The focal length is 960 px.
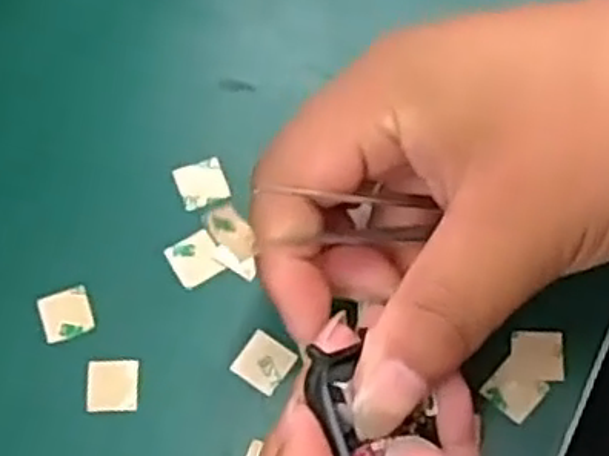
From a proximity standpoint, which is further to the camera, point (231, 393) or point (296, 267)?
point (231, 393)

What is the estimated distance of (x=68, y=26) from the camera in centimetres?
34.0

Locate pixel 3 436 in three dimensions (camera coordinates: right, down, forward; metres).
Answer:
(-0.090, 0.063, 0.286)

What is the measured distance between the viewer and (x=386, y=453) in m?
0.23

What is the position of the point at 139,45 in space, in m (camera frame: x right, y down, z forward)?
(-0.058, -0.064, 0.338)

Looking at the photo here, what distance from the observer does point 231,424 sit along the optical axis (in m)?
0.28

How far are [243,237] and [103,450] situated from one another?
89mm

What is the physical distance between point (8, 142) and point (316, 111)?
12.7cm

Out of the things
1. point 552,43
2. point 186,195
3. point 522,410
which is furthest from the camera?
point 186,195

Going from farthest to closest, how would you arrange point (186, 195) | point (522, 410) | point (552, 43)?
point (186, 195), point (522, 410), point (552, 43)

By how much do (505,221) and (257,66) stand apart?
0.14 m

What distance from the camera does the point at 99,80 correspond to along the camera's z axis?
13.06 inches

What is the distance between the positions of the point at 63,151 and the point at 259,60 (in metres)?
0.07

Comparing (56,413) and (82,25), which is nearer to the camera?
(56,413)

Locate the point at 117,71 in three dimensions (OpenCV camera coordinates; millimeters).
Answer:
(-64, -54, 334)

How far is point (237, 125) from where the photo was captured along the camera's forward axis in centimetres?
32.4

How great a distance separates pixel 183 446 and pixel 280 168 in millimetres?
95

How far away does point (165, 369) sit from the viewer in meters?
0.29

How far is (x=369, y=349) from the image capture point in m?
0.23

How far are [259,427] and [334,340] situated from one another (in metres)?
0.06

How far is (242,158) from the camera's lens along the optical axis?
0.32m

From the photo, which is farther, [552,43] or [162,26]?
[162,26]

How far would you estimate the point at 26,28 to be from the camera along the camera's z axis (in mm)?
339
